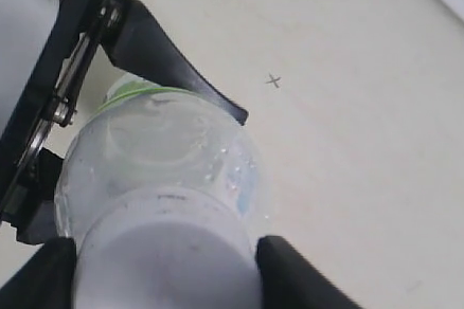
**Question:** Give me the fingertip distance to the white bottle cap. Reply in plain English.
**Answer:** The gap is 1.5 cm.

